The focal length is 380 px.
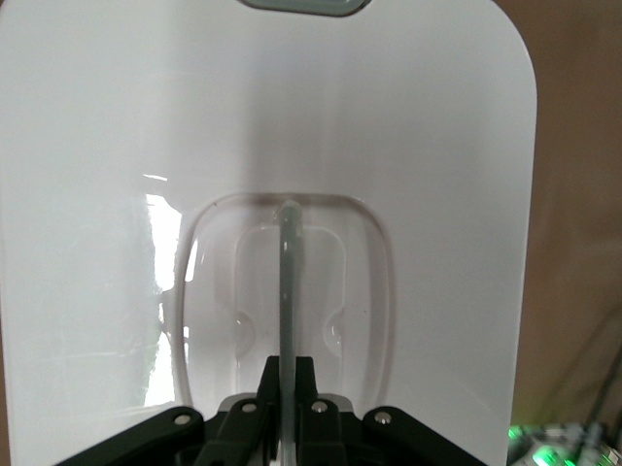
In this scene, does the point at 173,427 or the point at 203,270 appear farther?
the point at 203,270

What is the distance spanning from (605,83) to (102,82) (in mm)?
618

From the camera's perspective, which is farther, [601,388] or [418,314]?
[601,388]

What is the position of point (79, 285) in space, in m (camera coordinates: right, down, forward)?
(-0.109, 0.023, 0.173)

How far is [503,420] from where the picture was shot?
22.4 centimetres

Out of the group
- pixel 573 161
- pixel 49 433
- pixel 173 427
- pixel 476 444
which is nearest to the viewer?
pixel 173 427

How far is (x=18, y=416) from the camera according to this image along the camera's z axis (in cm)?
17.5

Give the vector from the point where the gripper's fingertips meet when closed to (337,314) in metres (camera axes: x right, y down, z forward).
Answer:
(0.023, -0.022, 0.034)

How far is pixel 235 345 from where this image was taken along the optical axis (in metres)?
0.189

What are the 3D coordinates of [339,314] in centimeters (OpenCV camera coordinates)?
(1.4, 4.1, 19.9)

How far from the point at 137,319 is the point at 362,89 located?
157mm

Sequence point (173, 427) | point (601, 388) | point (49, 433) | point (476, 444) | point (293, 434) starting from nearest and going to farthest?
point (173, 427) → point (293, 434) → point (49, 433) → point (476, 444) → point (601, 388)

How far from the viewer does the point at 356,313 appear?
0.200 m

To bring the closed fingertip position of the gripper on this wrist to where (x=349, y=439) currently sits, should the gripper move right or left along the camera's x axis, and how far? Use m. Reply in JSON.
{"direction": "right", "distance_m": 0.020}

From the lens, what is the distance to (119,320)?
0.179 m

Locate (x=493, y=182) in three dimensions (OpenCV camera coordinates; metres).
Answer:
(0.096, -0.030, 0.202)

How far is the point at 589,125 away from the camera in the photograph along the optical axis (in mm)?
519

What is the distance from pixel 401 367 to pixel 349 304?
4.7 cm

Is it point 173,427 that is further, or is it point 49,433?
point 49,433

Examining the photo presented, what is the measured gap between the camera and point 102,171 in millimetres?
170

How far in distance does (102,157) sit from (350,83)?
121mm

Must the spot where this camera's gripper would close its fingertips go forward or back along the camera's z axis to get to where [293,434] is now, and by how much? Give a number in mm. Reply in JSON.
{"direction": "back", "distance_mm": 37}

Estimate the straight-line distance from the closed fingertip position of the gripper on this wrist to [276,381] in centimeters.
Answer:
2.7

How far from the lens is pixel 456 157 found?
0.644 feet

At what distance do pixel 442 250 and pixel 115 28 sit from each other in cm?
18.9

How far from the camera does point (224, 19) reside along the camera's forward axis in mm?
171

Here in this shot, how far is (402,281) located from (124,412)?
15.4 cm
